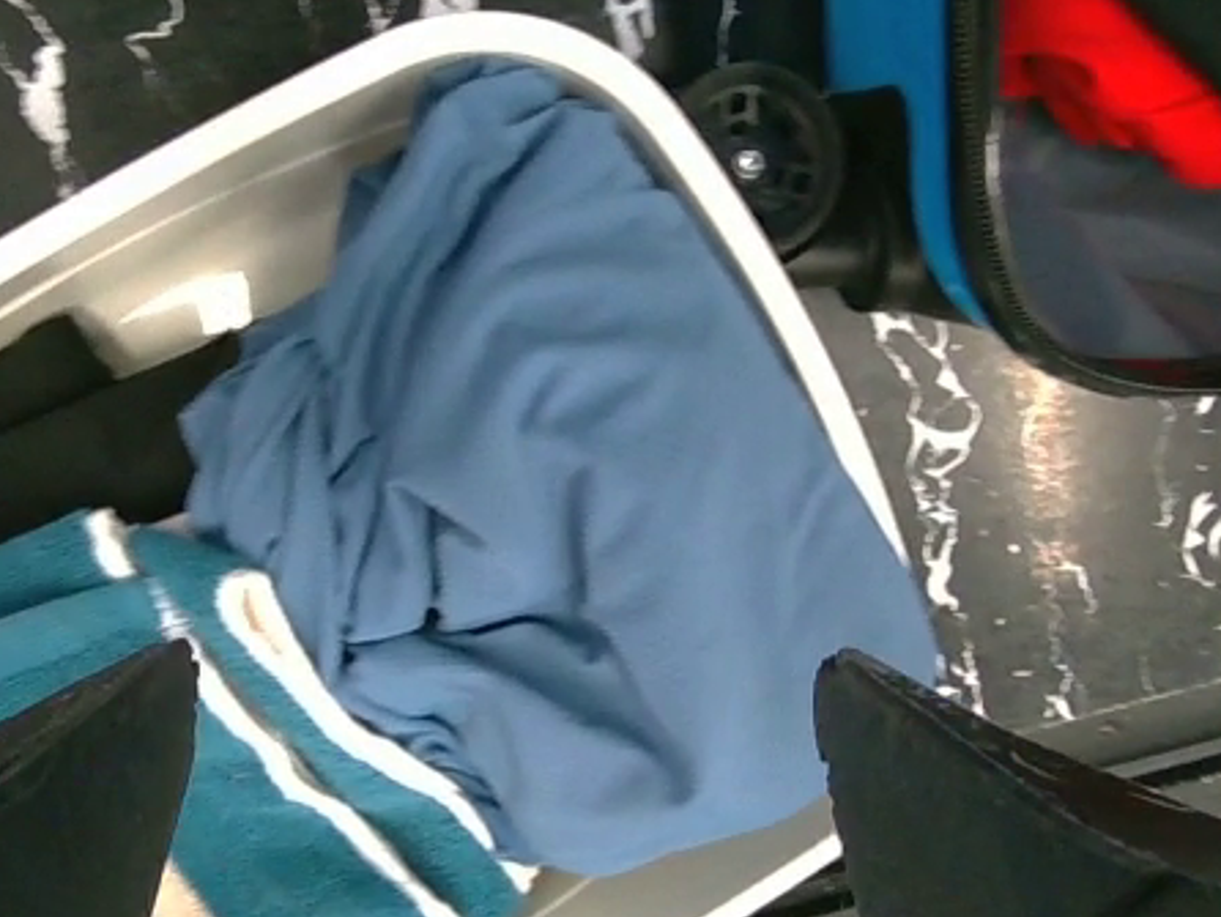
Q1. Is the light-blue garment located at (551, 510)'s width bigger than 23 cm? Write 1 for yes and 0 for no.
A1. 0

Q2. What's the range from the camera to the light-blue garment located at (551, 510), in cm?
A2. The camera is 24.4 cm from the light-blue garment located at (551, 510).

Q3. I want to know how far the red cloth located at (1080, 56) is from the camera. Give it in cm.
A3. Roughly 28.8 cm.

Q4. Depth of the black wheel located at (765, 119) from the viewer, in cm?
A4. Maybe 30.0 cm.

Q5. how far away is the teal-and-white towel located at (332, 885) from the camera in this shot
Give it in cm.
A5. That's 32.0 cm.

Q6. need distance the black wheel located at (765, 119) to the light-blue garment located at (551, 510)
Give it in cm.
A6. 14.0 cm

